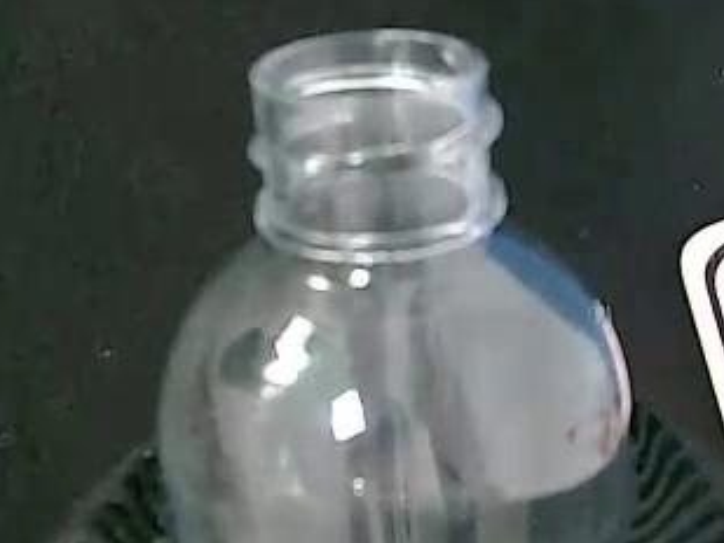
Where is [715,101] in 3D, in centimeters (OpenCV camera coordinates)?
(7.4, -3.6, 21.5)

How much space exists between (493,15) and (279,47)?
4.2cm

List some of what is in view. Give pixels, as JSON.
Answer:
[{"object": "open-necked bottle", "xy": [373, 338]}]

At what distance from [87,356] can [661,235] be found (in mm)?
112

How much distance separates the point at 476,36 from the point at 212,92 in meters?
0.051

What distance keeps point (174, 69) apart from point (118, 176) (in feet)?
0.070

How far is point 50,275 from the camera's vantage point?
185 millimetres

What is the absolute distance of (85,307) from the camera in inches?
7.32

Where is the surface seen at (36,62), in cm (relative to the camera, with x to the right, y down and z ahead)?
(-5.3, -3.5, 18.6)

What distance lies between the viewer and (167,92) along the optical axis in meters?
0.190

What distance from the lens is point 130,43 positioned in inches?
7.45

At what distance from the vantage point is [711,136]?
21.4cm

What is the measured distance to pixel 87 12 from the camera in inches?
7.40

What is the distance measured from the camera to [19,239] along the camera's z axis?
0.604 feet

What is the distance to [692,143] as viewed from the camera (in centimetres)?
21.3
